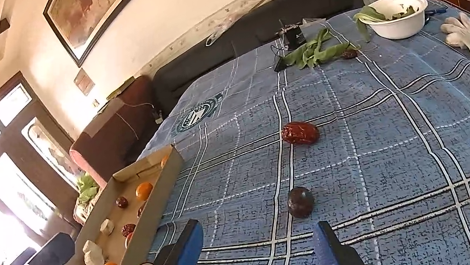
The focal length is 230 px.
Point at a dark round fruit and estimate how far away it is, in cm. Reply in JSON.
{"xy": [300, 201], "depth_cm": 18.4}
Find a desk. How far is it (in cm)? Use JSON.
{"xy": [426, 168], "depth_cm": 15.1}
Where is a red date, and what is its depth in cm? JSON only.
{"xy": [300, 132], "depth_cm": 24.6}
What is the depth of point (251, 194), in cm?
24.5
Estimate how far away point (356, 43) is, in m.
0.378
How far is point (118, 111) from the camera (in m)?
1.497
